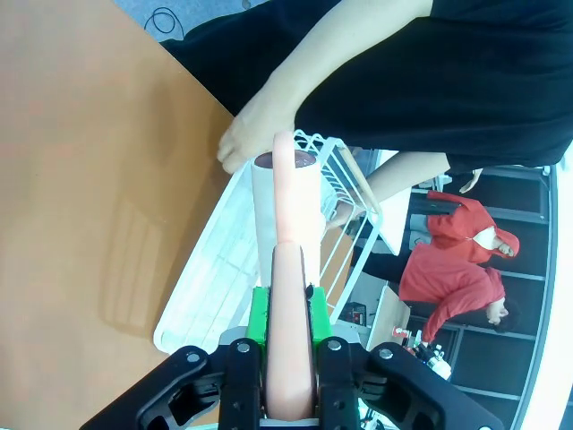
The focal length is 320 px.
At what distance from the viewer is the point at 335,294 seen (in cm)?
104.4

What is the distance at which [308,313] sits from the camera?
0.400 feet

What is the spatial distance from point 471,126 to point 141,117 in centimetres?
51.4

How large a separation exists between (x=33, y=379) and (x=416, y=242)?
299.8 cm

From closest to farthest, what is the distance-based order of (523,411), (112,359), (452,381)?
(112,359)
(523,411)
(452,381)

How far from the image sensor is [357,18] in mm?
364

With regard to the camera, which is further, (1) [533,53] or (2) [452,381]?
(2) [452,381]

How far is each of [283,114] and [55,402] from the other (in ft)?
1.691

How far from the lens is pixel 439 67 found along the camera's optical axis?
426mm

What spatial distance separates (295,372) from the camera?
0.316ft

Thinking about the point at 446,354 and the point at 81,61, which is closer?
the point at 81,61

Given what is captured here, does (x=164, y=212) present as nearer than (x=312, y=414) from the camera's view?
No

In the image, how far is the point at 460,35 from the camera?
14.84 inches

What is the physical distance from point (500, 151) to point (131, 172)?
0.598 m

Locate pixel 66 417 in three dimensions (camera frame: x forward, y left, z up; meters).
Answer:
(0.325, 0.312, -0.282)

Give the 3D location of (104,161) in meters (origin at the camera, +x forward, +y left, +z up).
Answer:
(0.375, 0.236, 0.077)

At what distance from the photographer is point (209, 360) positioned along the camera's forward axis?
97mm

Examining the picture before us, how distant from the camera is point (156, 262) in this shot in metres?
0.464

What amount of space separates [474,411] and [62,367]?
1.514ft

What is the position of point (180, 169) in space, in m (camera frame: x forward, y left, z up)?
(0.485, 0.163, 0.079)

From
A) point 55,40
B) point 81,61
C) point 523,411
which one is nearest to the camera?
point 55,40

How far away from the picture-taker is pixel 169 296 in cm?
48.9

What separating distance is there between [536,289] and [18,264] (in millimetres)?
5123
